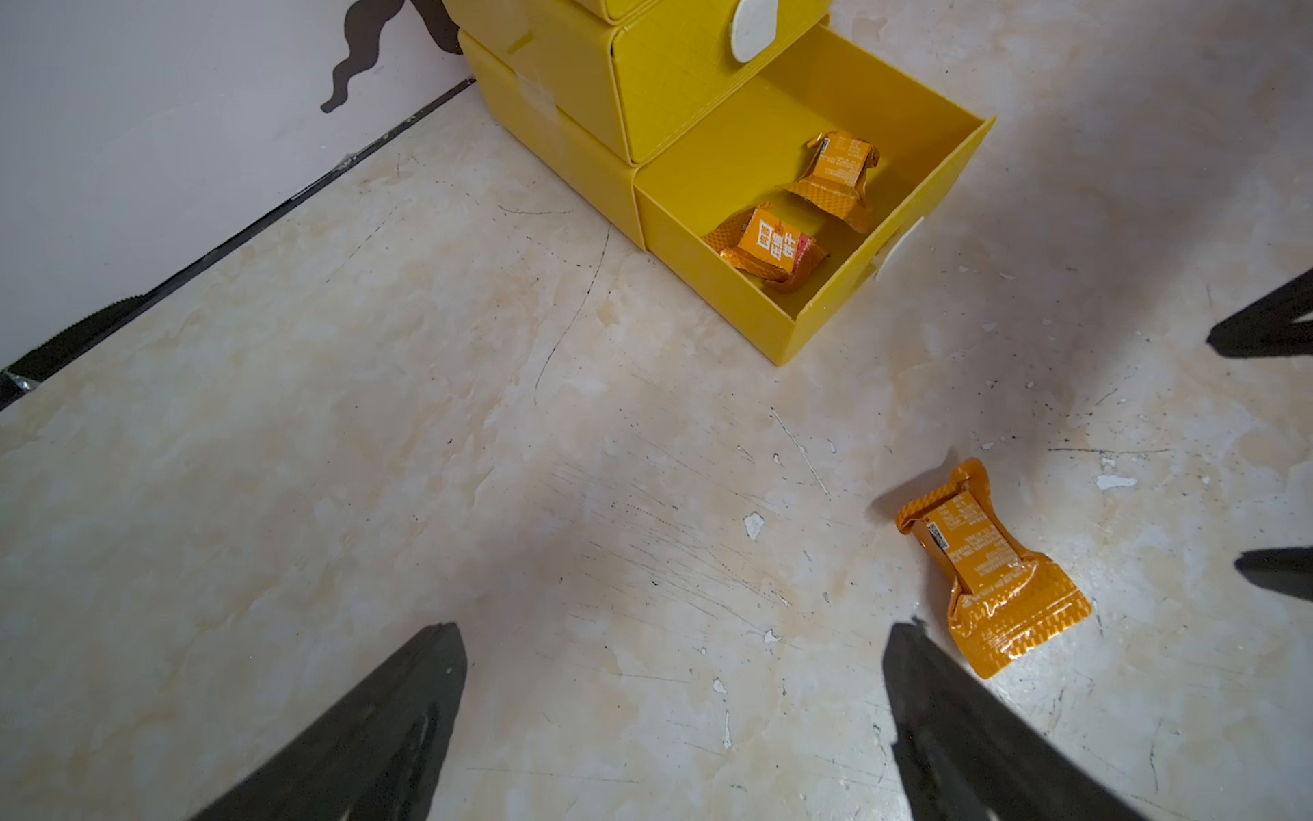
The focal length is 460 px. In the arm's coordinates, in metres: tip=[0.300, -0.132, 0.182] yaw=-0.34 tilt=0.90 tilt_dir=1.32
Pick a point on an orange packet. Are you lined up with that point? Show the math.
Orange packet: pixel (1014, 603)
Spot straight below the gripper: (695, 628)
Gap right in the image ≈ 0.160 m
Gap up in the image ≈ 0.011 m
Image right, in the arm's axes = (cos(yaw), sin(yaw)) = (cos(-0.34), sin(-0.34)) = (0.943, -0.333)
Image up, in the arm's axes = (-sin(yaw), cos(yaw)) = (0.333, 0.943)
Move = gap right × image right + gap up × image up = 0.160 × (0.943, -0.333) + 0.011 × (0.333, 0.943) = (0.155, -0.043) m
New position = tip + move = (0.300, -0.132) + (0.155, -0.043) = (0.455, -0.175) m
Length of the move = √(0.155² + (-0.043)²) = 0.161 m
Lined up (within 0.02 m)? 0.161 ≥ 0.02, so no
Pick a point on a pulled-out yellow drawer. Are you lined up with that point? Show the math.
Pulled-out yellow drawer: pixel (823, 87)
Spot straight below the gripper: (695, 628)
Gap right in the image ≈ 0.110 m
Gap up in the image ≈ 0.352 m
Image right, in the arm's axes = (cos(yaw), sin(yaw)) = (cos(-0.34), sin(-0.34)) = (0.943, -0.333)
Image up, in the arm's axes = (-sin(yaw), cos(yaw)) = (0.333, 0.943)
Move = gap right × image right + gap up × image up = 0.110 × (0.943, -0.333) + 0.352 × (0.333, 0.943) = (0.221, 0.295) m
New position = tip + move = (0.300, -0.132) + (0.221, 0.295) = (0.521, 0.163) m
Length of the move = √(0.221² + 0.295²) = 0.369 m
Lined up (within 0.02 m)? 0.369 ≥ 0.02, so no
